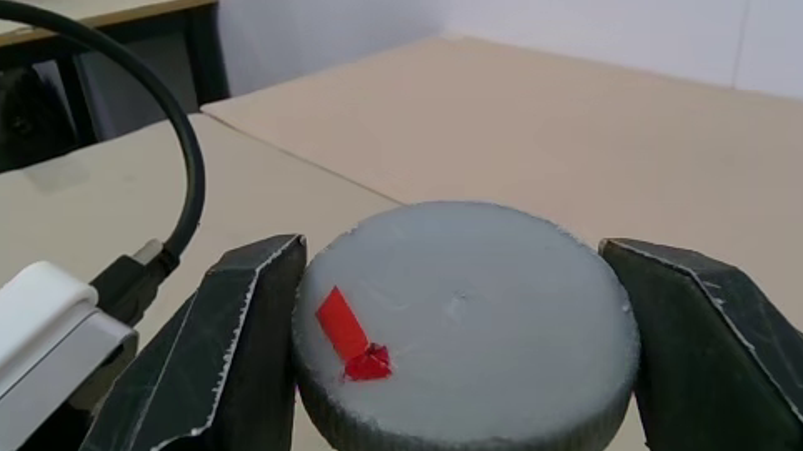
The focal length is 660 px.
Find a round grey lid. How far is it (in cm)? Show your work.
Location: (465, 337)
Opposite edges: (295, 350), (638, 350)
Size in the image = 638 - 295 = 343 px
Physical size ≈ 4.3 cm
Distance = focal length × physical size / size in the image = 660 × 4.3 / 343 = 8.3 cm
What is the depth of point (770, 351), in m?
0.064
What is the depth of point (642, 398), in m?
0.087
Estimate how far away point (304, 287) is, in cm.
9.2
